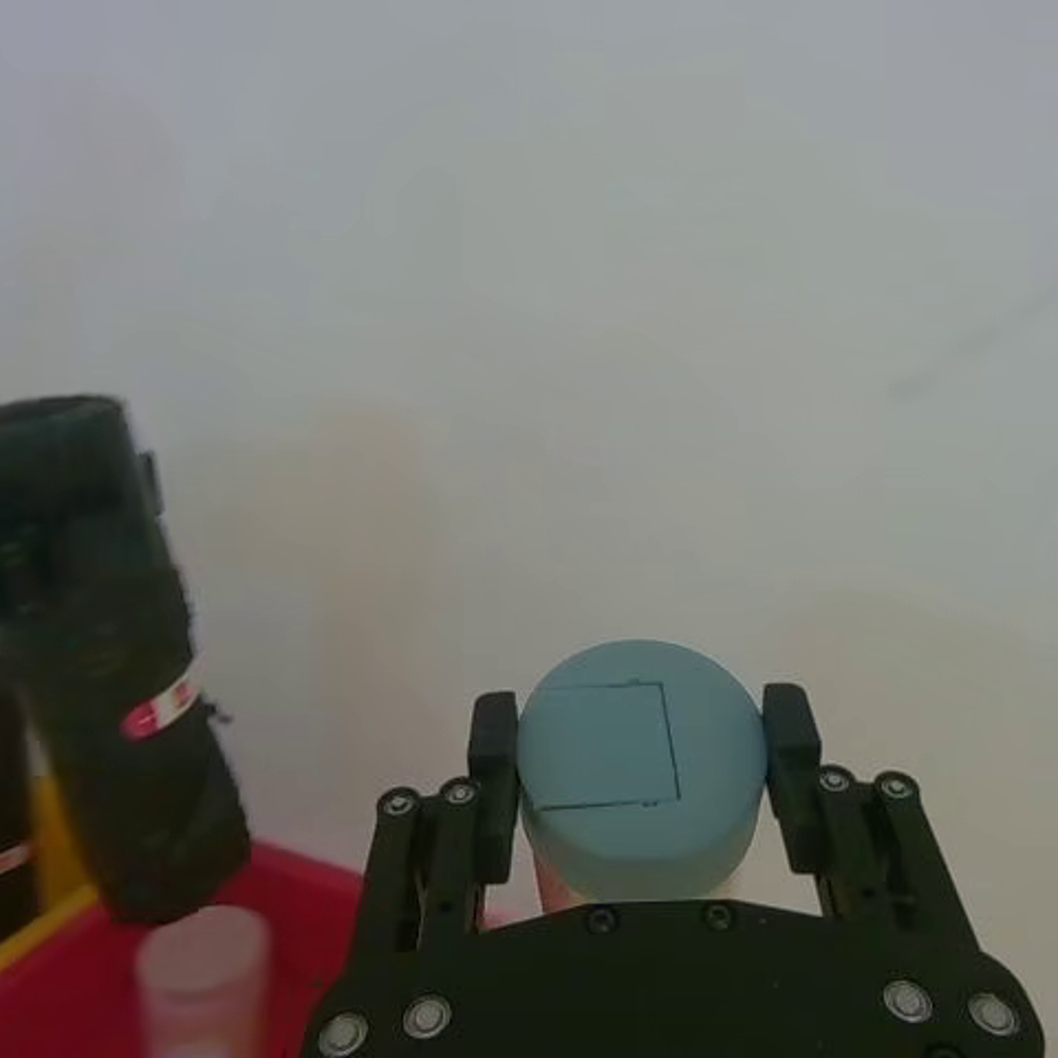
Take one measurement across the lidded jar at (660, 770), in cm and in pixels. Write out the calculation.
Real size ≈ 4.4 cm
Endpoints: (521, 770), (765, 770)
Size in the image = 765 - 521 = 244 px
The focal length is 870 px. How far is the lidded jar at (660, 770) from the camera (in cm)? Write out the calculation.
Distance from the camera = focal length · real size / size in the image = 870 · 4.4 / 244 = 15.7 cm
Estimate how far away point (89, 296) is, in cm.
42.6
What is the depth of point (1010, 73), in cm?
29.9
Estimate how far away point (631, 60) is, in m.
0.334
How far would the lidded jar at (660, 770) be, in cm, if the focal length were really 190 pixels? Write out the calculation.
Distance from the camera = focal length · real size / size in the image = 190 · 4.4 / 244 = 3.4 cm
